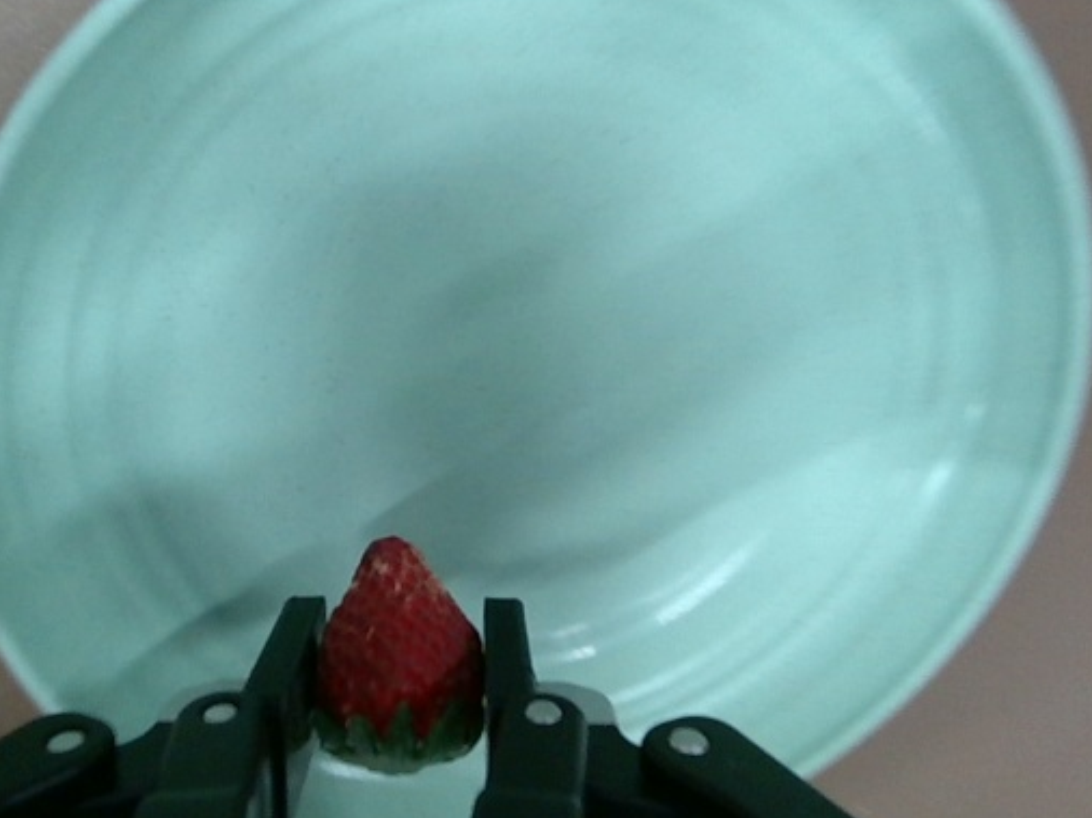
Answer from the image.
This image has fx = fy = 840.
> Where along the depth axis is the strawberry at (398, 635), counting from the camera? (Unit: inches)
5.4 in.
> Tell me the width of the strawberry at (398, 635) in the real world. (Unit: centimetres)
2.8 cm.
